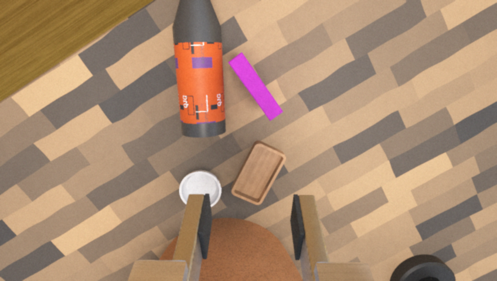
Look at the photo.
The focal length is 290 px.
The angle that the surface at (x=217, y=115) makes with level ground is 46 deg.
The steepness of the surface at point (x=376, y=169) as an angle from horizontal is 0 deg.
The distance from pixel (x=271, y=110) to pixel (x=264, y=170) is 129 mm.
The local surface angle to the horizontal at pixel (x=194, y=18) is 21 deg.
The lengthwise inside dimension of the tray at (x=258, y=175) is 69 mm.
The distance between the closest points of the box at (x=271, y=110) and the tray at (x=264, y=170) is 44 mm.
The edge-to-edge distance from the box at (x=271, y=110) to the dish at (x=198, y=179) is 102 mm.
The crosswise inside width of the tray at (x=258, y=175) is 36 mm.
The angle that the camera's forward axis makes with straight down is 16 deg.
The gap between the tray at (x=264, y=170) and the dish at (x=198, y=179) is 13 mm.
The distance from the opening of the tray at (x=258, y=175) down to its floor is 11 mm.
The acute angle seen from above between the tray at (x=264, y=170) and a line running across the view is 63 deg.
